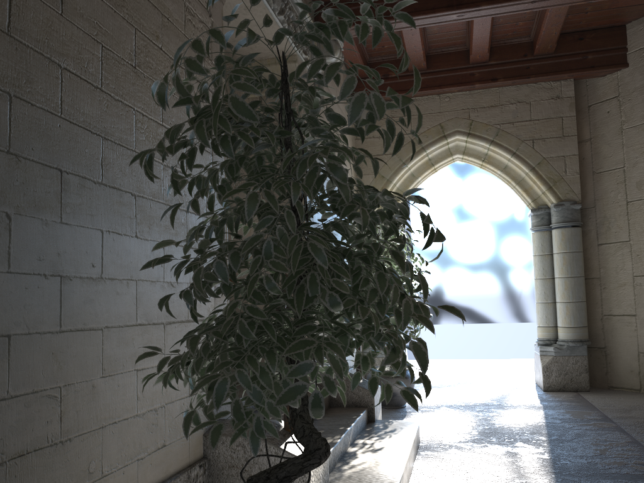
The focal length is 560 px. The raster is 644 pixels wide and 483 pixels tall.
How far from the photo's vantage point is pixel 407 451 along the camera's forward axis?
2.80 m

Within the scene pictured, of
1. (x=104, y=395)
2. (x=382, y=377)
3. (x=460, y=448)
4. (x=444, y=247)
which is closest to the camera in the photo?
(x=104, y=395)

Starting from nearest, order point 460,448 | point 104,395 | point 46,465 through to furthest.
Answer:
point 46,465 < point 104,395 < point 460,448

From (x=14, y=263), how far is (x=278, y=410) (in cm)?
68

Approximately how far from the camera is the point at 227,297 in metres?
1.17

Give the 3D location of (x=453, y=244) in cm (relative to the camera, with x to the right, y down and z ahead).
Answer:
(172, -29, 730)

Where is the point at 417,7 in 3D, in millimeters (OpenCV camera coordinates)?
(699, -1896, 4060)

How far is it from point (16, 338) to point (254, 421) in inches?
23.0

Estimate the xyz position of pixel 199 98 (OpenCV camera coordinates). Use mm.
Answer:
(-247, -339, 1117)

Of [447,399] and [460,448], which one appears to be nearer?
[460,448]

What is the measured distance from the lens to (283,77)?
136 centimetres

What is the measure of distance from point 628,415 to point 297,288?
3.83 m

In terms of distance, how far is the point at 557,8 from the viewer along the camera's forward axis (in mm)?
4419

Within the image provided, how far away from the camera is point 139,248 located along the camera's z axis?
5.77ft

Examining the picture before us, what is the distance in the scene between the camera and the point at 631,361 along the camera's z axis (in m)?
5.02

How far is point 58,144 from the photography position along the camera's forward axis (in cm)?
142

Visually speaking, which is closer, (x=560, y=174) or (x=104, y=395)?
(x=104, y=395)

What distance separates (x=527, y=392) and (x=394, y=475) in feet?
10.3

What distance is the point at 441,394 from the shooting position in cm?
522

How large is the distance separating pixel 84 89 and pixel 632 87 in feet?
16.6

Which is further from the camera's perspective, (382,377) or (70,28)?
(382,377)

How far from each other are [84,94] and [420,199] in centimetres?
96

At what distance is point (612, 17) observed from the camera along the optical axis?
495cm
